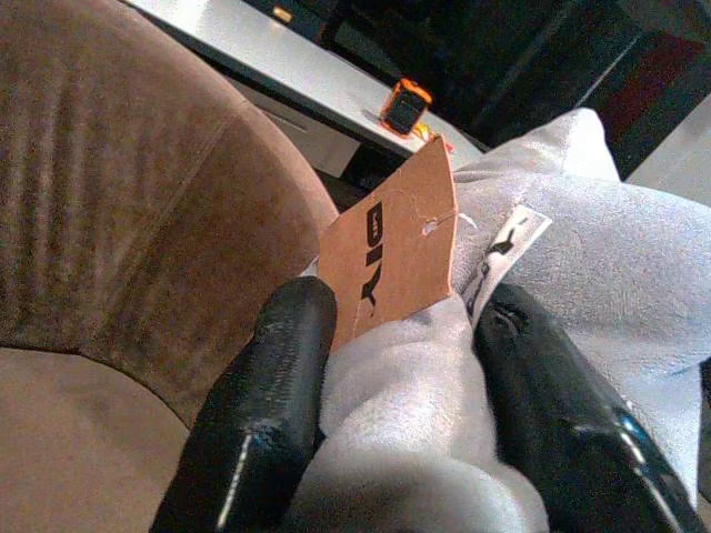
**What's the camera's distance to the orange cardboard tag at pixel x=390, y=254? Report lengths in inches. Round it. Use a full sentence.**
From the lens, the orange cardboard tag at pixel x=390, y=254 is about 4 inches away.

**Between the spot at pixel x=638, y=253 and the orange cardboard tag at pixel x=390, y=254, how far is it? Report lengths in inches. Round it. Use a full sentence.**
The straight-line distance between the orange cardboard tag at pixel x=390, y=254 and the spot at pixel x=638, y=253 is 2 inches.

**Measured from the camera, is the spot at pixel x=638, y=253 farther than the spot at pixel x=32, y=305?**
no

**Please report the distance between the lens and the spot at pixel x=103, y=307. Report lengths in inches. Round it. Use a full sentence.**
The distance from the camera to the spot at pixel x=103, y=307 is 20 inches.

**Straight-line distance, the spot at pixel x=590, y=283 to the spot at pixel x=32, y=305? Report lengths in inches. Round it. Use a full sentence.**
The estimated distance from the spot at pixel x=32, y=305 to the spot at pixel x=590, y=283 is 22 inches.

